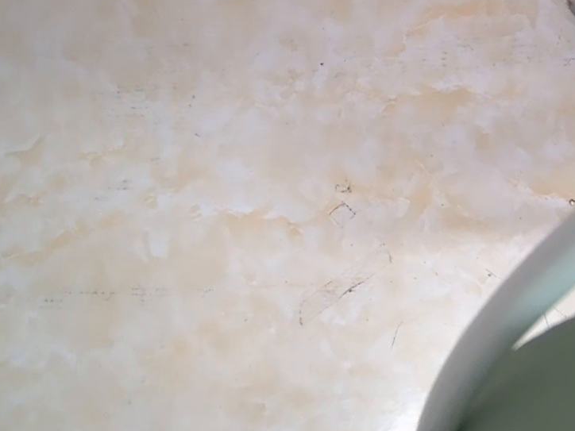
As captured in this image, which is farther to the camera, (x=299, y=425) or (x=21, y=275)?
(x=21, y=275)

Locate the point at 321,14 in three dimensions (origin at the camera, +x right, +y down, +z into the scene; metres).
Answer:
(0.024, -0.118, 0.339)

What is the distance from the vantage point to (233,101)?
1.168ft

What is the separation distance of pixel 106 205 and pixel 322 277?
145mm

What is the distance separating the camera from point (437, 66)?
1.045 feet

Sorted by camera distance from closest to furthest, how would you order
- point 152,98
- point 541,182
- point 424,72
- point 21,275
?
point 541,182 < point 424,72 < point 152,98 < point 21,275

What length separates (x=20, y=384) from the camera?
0.396 meters

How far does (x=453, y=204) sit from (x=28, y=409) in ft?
0.969

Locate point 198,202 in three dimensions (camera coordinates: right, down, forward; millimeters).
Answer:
(-51, -8, 363)

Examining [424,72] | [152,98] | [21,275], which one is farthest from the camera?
[21,275]

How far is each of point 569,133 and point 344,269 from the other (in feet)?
0.528

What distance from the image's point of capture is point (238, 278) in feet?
1.167

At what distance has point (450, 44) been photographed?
12.44 inches

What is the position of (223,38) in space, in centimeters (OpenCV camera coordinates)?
(-3.6, -10.5, 35.7)

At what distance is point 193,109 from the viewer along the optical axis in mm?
363

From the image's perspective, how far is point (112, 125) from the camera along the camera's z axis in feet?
1.241

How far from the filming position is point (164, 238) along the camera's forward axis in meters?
0.369

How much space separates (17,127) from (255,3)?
16.9 centimetres

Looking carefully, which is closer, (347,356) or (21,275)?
(347,356)

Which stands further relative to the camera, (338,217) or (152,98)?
(152,98)

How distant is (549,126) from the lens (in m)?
0.299

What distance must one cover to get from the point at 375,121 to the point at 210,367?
0.178m

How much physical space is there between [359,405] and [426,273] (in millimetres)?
88
